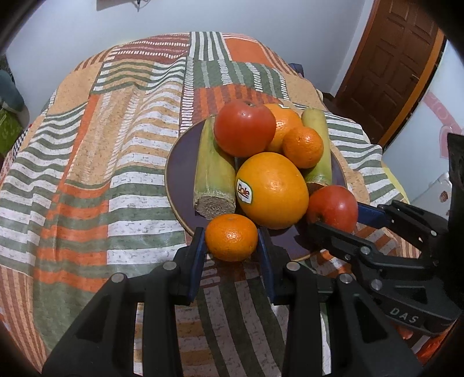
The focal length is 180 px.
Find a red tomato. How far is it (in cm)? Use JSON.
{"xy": [244, 125], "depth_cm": 12.2}
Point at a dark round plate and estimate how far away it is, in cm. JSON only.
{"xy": [181, 164], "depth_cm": 17.0}
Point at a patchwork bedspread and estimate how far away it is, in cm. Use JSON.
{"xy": [86, 211], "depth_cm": 13.7}
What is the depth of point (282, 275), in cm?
7.4
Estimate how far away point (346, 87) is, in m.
1.489
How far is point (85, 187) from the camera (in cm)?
15.0
